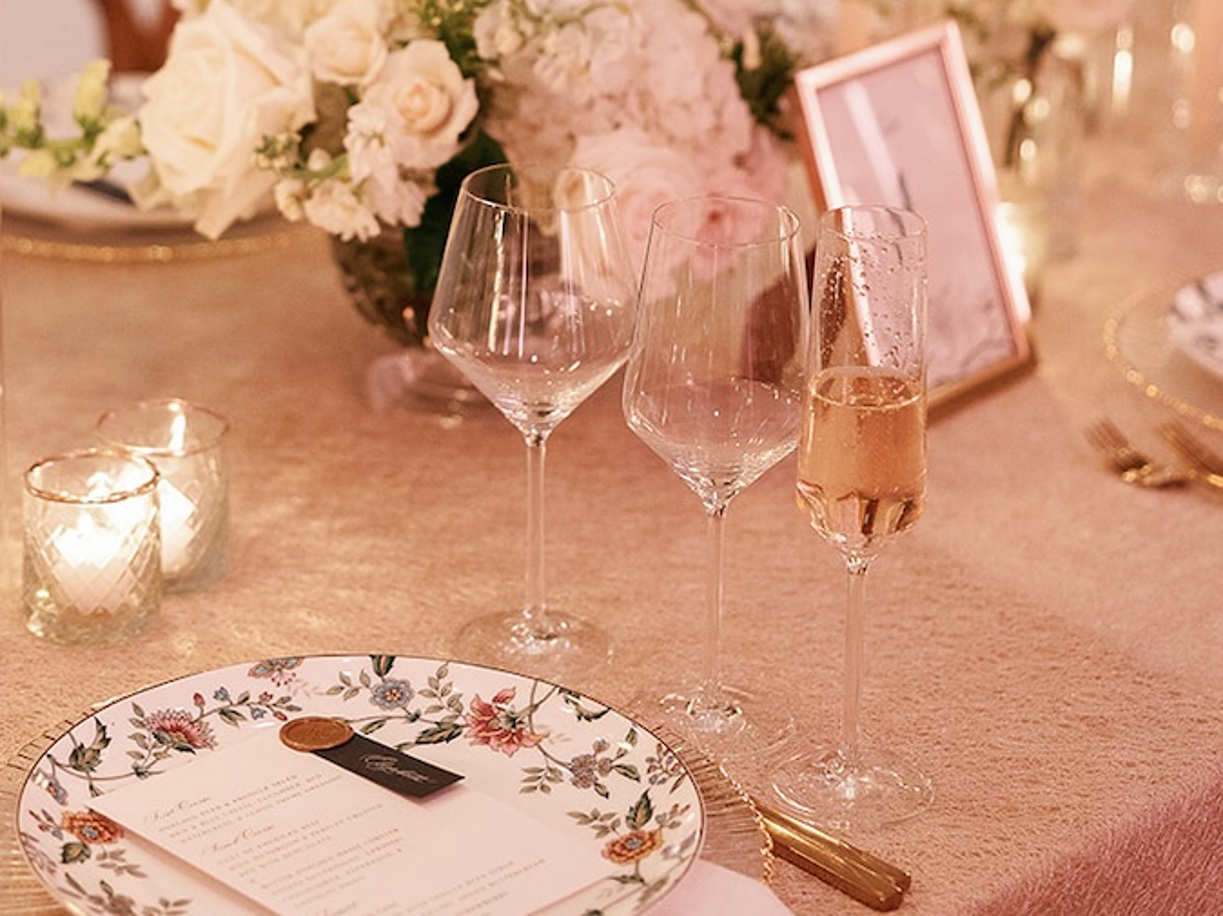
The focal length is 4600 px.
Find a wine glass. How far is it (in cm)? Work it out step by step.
Location: (864, 472)
Edges: (848, 826), (875, 211)
Apparent size = √((875 − 848)² + (826 − 211)²) = 616 px
True size ≈ 25.1 cm
Depth = focal length × true size ÷ apparent size = 4600 × 25.1 ÷ 616 = 187.4 cm
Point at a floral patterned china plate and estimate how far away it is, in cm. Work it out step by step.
Location: (383, 706)
Edges: (19, 826), (699, 793)
Apparent size = √((699 − 19)² + (826 − 793)²) = 681 px
True size ≈ 27.4 cm
Depth = focal length × true size ÷ apparent size = 4600 × 27.4 ÷ 681 = 185.1 cm
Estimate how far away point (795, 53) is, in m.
2.302
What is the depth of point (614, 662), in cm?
200.2
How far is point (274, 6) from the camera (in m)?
2.278
